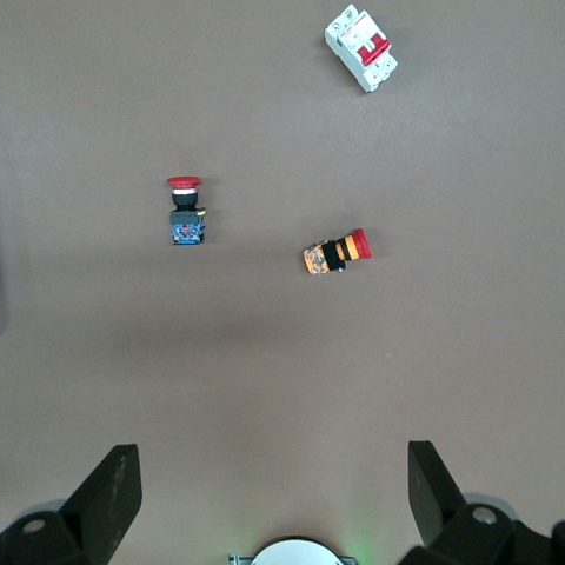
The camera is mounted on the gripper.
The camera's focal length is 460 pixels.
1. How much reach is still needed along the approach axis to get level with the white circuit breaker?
Around 31.9cm
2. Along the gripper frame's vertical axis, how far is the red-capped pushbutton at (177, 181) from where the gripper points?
13.5cm up
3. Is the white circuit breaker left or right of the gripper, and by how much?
6.4cm right
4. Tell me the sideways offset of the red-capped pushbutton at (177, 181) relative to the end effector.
13.1cm left
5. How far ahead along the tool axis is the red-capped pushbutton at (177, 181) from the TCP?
Around 37.7cm
